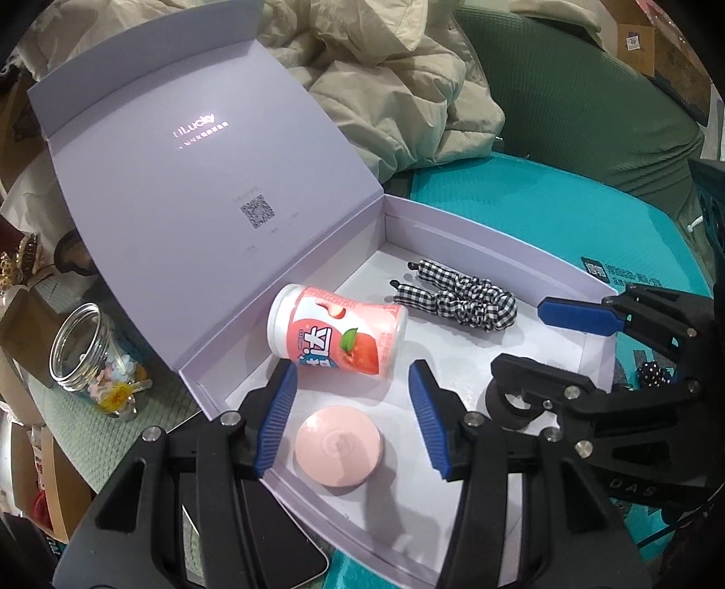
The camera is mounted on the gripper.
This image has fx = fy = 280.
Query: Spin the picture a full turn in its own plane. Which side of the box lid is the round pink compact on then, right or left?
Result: right
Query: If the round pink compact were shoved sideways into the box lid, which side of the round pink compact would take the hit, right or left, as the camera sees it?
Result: left
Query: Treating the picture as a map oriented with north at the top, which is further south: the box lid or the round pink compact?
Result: the round pink compact
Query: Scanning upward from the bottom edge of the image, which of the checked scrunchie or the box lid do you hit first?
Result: the checked scrunchie
